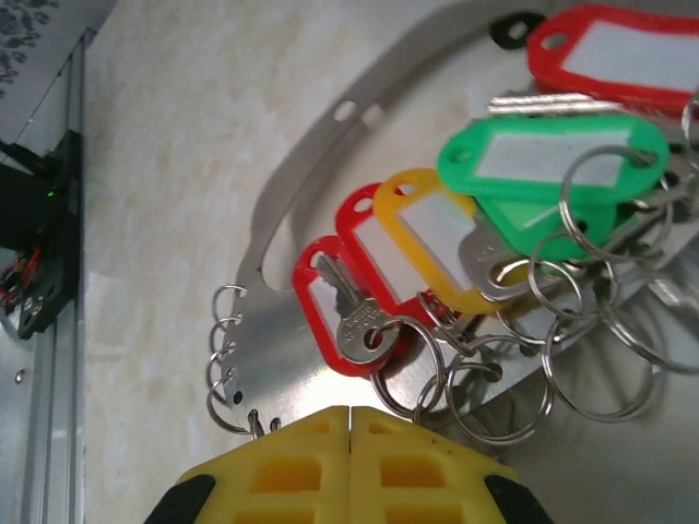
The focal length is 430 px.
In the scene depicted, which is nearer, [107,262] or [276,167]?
[276,167]

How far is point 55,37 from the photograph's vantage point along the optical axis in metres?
0.525

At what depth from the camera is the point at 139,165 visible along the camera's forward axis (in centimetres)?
28.9

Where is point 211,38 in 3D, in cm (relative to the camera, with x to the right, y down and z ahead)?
(-9.0, -14.9, 27.7)

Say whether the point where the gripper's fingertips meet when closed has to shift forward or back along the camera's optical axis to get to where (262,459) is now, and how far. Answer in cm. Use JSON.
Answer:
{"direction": "back", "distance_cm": 2.4}

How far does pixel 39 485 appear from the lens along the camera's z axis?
24.3cm

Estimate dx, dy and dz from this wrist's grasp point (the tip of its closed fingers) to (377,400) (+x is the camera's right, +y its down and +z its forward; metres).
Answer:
(0.006, -0.002, 0.012)

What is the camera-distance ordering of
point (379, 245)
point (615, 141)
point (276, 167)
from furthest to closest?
point (276, 167) > point (379, 245) > point (615, 141)

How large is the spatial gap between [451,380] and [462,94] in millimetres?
92

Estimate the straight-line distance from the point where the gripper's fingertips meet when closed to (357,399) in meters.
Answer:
0.016

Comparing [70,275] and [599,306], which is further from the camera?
[70,275]

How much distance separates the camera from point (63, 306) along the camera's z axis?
298 mm

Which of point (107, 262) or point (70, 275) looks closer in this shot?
point (107, 262)

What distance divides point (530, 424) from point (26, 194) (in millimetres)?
367

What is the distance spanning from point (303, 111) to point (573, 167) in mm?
131

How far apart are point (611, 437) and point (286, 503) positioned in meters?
0.069

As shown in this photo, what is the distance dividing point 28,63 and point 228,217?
1.753 ft

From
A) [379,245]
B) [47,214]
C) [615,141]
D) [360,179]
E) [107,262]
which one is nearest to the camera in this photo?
[615,141]

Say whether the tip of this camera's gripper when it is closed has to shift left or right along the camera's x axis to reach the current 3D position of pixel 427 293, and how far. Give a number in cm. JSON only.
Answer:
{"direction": "right", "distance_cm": 1.8}

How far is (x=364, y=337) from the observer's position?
0.106m

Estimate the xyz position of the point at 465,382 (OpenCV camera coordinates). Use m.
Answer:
(0.026, 0.026, 0.097)

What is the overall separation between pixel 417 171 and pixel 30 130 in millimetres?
630

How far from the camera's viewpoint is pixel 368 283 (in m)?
0.112

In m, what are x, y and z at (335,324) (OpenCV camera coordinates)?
(-0.004, 0.015, 0.114)

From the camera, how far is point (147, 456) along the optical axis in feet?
0.607

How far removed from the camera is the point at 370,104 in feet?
0.535

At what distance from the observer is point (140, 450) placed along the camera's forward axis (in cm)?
19.0
